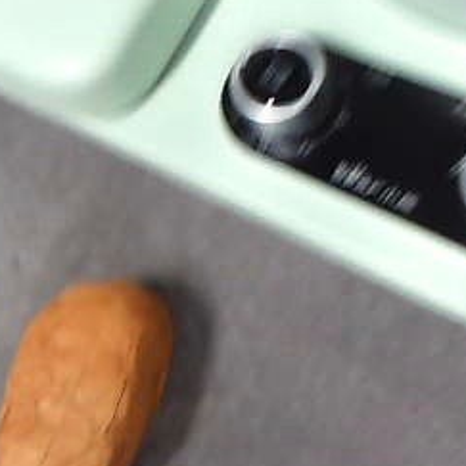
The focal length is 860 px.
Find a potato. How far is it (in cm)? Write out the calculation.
Location: (87, 372)
Edges: (8, 381), (148, 421)
Size in pixels = √((148 - 8)² + (421 - 381)²) = 146 px
Real size ≈ 5.3 cm
Distance from the camera = focal length × real size / size in pixels = 860 × 5.3 / 146 = 31.2 cm
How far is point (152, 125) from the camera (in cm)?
32.8
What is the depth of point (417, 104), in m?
0.298
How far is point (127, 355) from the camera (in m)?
0.313
